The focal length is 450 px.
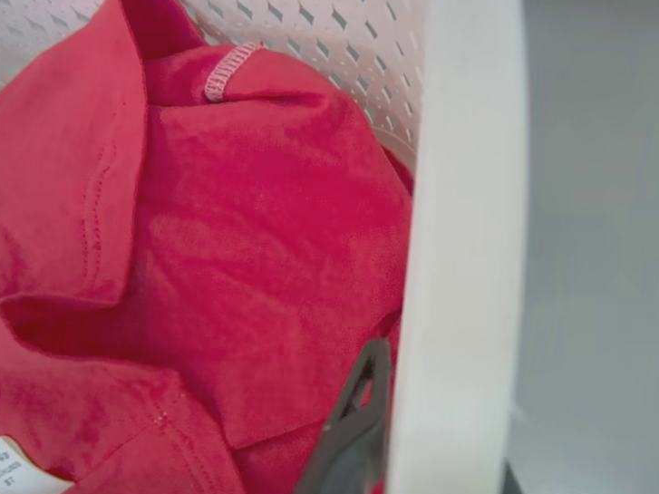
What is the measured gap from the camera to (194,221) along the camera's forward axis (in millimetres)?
163

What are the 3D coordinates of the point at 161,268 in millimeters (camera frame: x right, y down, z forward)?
(-56, 8, 162)

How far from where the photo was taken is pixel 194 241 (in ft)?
0.53

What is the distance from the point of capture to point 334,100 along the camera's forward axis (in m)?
0.16

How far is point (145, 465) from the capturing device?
0.15 metres

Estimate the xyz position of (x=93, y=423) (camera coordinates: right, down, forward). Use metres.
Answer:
(-0.078, 0.059, 0.154)

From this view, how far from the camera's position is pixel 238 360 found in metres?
0.15

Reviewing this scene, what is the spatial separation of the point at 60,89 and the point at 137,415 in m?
0.11

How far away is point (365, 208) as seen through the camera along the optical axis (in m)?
0.15

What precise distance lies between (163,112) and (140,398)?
95 mm

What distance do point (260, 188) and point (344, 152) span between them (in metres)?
0.03

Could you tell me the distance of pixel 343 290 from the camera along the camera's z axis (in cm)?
15.1

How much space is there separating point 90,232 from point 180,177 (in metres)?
0.03

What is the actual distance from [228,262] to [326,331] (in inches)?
1.60

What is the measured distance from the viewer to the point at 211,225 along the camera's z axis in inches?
6.36

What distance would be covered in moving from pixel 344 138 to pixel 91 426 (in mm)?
129

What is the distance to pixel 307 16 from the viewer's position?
0.16 meters

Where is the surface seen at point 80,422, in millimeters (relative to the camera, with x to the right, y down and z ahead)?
(-83, 59, 155)
